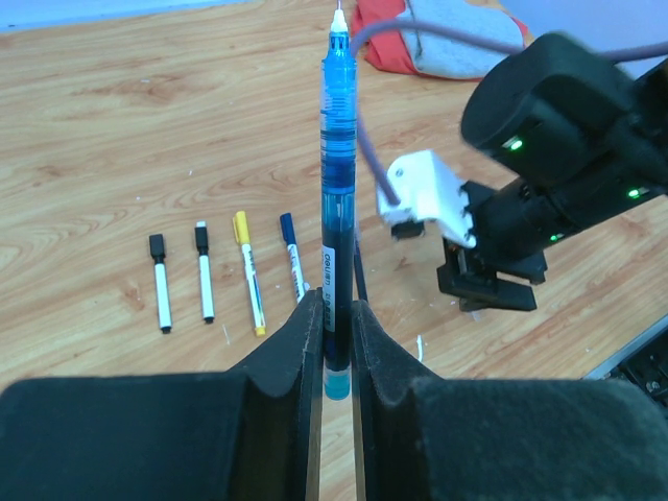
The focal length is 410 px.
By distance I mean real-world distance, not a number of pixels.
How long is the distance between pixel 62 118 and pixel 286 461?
0.556 meters

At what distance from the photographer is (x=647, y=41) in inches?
25.86

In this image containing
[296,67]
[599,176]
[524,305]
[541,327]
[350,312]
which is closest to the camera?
[350,312]

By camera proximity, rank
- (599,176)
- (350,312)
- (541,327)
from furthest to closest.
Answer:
(541,327) > (599,176) > (350,312)

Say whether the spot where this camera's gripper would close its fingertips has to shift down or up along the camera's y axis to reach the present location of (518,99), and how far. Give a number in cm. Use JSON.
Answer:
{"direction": "up", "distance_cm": 9.8}

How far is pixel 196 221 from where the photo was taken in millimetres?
444

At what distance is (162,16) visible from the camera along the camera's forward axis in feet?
1.938

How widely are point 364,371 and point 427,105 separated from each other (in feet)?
1.936

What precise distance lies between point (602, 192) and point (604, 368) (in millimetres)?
303

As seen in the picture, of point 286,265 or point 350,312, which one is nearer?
point 350,312

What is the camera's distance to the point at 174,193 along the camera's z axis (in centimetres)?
45.5

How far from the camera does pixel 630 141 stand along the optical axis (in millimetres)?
210

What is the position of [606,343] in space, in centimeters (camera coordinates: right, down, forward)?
(30.9, 10.4, 46.7)

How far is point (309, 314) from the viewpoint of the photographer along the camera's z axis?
0.121 meters

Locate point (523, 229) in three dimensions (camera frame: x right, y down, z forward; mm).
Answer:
(130, -18, 288)

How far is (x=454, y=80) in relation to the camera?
0.645 metres

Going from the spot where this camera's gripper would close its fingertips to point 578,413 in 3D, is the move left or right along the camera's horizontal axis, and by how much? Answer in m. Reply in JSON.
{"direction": "right", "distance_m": 0.019}

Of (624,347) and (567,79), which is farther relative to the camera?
(624,347)

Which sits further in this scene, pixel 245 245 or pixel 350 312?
pixel 245 245

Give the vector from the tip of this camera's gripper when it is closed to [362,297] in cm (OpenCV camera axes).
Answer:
(2.4, 2.8, 28.2)

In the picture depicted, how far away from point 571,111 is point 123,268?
0.399m

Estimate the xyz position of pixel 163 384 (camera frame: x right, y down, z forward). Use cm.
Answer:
(-1.5, 1.1, 3.4)

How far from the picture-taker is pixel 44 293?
37.9 cm

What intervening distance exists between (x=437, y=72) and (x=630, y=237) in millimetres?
364

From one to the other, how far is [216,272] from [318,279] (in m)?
0.106

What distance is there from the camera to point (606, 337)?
47.1cm

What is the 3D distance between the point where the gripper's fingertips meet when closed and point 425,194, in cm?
15.3
